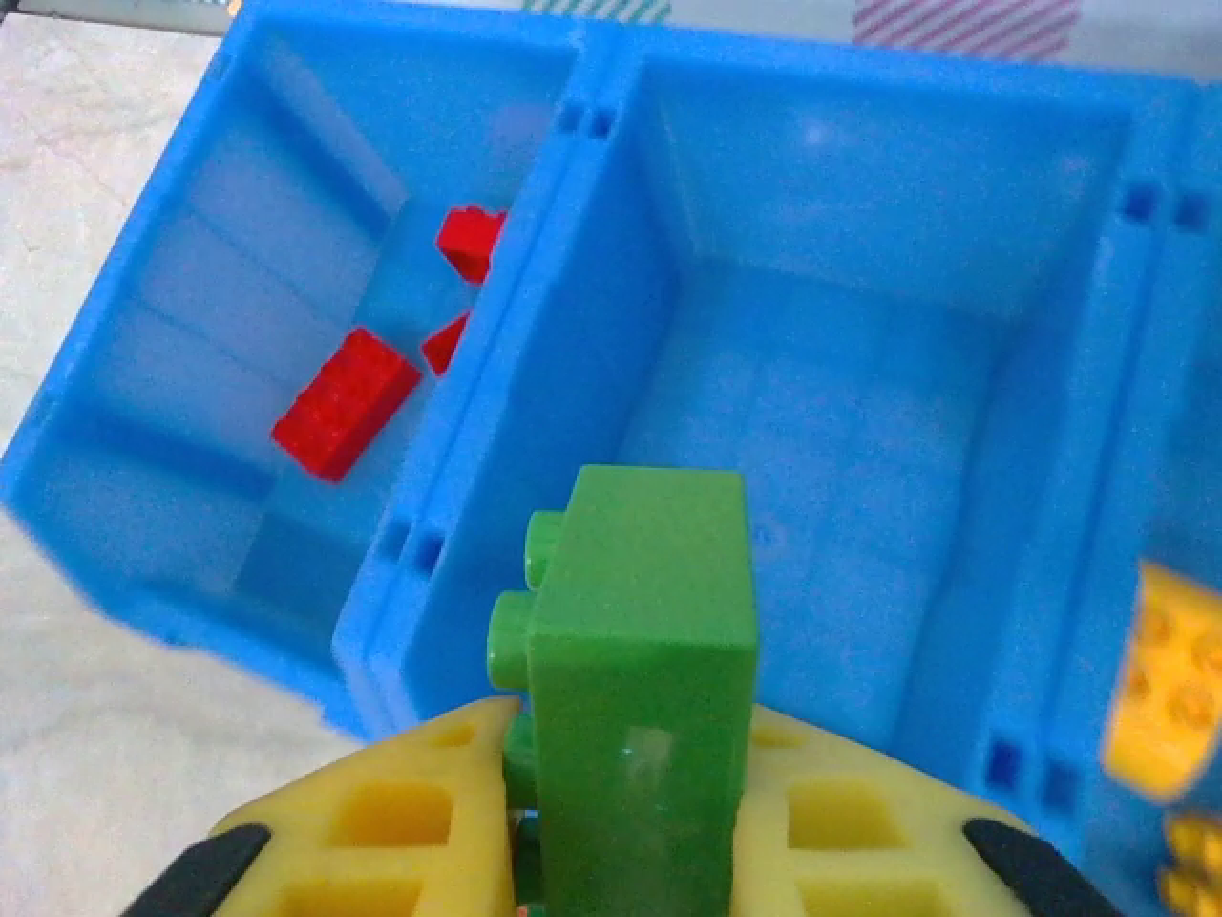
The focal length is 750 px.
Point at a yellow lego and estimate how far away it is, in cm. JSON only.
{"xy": [1167, 690], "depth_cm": 20.7}
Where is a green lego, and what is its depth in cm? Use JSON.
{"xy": [640, 690], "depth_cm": 6.5}
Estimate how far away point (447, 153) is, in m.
0.319
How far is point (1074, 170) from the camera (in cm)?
20.4
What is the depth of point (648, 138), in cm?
24.3
